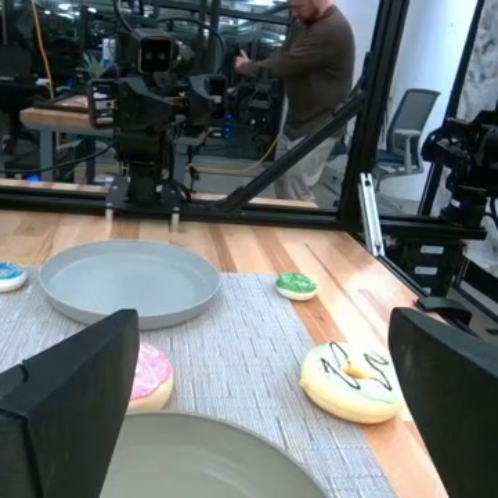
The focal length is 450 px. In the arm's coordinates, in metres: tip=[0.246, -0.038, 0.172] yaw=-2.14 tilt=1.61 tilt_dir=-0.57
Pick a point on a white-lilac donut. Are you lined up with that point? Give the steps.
White-lilac donut: pixel (349, 374)
Spot straight below the gripper: below the image
Gap right in the image ~ 0.104 m
Gap up in the image ~ 0.216 m
Image right, in the arm's axes = (cos(yaw), sin(yaw)) = (cos(-2.14), sin(-2.14)) = (-0.539, -0.842)
Image up, in the arm's axes = (-sin(yaw), cos(yaw)) = (0.842, -0.539)
Move = gap right * image right + gap up * image up = 0.104 * (-0.539, -0.842) + 0.216 * (0.842, -0.539) = (0.126, -0.204) m
Target = tip + move = (0.246, -0.038) + (0.126, -0.204) = (0.372, -0.242) m
Length of the move = sqrt(0.126**2 + (-0.204)**2) = 0.240 m
Lined up (within 0.02 m)? 0.240 >= 0.02, so no
